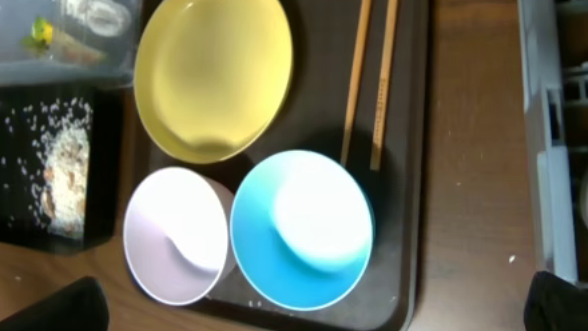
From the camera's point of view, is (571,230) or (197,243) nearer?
(571,230)

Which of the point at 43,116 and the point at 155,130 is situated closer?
the point at 155,130

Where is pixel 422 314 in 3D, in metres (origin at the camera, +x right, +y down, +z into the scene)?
(0.098, 0.113, 0.327)

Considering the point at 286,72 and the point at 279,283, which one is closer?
the point at 279,283

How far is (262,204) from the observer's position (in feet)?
1.211

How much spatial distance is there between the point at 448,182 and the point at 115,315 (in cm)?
37.7

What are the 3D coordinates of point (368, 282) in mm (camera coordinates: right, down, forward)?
(59, 93, 346)

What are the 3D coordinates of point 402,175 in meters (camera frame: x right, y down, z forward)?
(0.085, 0.008, 0.335)

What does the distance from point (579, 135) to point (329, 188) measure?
180mm

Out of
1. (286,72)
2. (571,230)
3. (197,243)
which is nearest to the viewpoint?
(571,230)

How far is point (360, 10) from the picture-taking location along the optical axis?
1.169ft

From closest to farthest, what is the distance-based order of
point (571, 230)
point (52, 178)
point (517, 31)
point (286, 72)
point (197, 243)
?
1. point (571, 230)
2. point (517, 31)
3. point (286, 72)
4. point (197, 243)
5. point (52, 178)

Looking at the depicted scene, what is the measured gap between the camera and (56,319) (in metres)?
0.080

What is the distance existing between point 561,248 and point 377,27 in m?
0.220

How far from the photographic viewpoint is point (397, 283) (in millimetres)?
334

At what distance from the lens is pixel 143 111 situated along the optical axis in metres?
0.445

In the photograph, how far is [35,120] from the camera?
556 mm

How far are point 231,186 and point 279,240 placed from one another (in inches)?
2.87

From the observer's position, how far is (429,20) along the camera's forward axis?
0.334m

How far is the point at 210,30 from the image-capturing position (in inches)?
16.87

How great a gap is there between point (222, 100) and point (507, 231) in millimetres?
271

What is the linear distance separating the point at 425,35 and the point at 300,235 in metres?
0.191

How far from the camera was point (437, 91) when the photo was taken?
329mm
